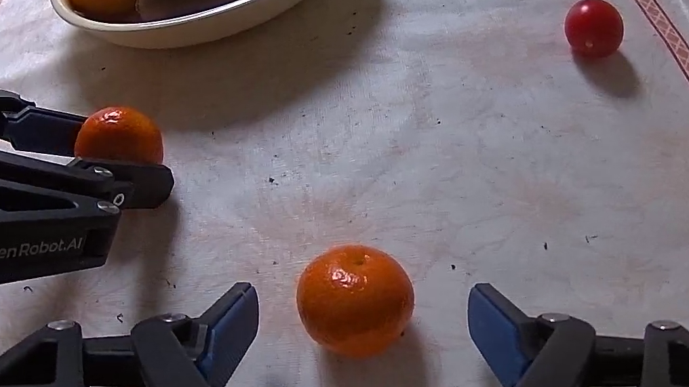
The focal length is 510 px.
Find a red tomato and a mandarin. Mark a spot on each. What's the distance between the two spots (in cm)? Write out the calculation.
Red tomato: pixel (595, 24), depth ≈ 22.2 cm
Mandarin: pixel (353, 296), depth ≈ 14.9 cm
Difference in the image plane ≈ 16.1 cm
Depth difference = 22.2 - 14.9 = 7.3 cm
Straight-line distance = sqrt(difference in the image plane^2 + depth difference^2) = sqrt(16.1^2 + 7.3^2) = 17.7 cm
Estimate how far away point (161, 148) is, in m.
0.204
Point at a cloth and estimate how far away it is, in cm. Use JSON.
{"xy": [418, 112], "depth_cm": 22.4}
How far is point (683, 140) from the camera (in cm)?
20.8
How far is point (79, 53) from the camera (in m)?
0.265
